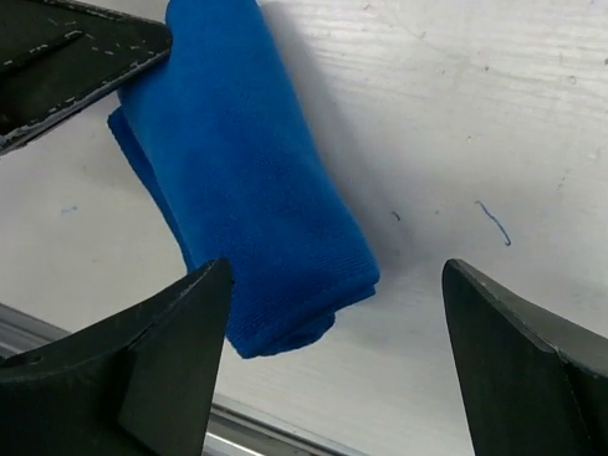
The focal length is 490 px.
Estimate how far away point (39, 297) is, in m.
0.331
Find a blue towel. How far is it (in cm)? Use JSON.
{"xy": [210, 129], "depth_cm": 20.0}
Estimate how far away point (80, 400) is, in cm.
6.4
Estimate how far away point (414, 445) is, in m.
0.243
